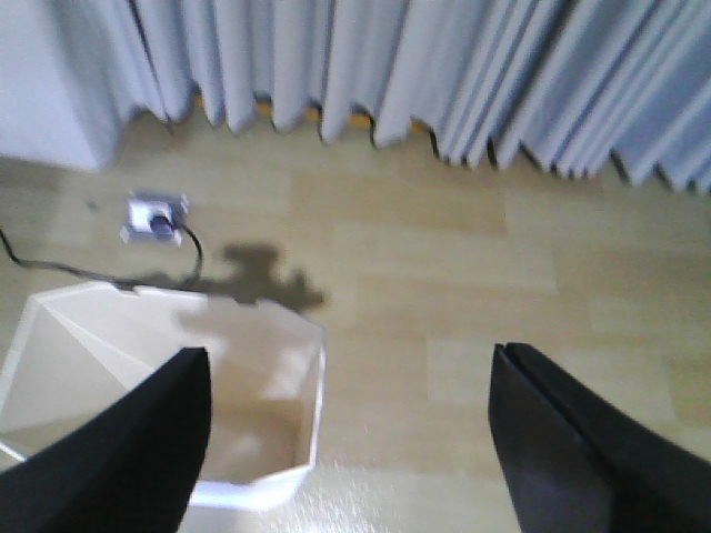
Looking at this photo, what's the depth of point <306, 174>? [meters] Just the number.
1.293
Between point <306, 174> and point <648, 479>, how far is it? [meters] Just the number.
1.250
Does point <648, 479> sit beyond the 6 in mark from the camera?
no
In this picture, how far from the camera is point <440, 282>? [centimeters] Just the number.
119.7
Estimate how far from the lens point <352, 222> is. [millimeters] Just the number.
1246
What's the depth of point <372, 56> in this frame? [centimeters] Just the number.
115.0
